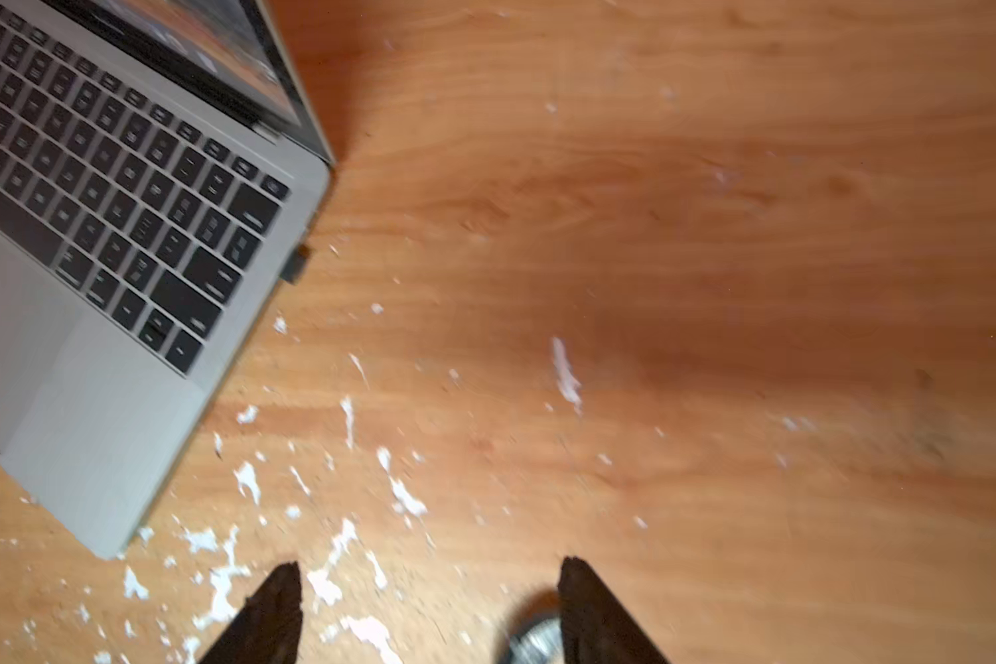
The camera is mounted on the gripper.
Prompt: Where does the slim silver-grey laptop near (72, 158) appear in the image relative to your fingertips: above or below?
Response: Above.

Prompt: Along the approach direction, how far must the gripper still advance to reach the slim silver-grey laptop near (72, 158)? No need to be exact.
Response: 193 mm.

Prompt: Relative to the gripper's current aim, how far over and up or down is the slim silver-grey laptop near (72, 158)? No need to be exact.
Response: Left by 199 mm, up by 59 mm.

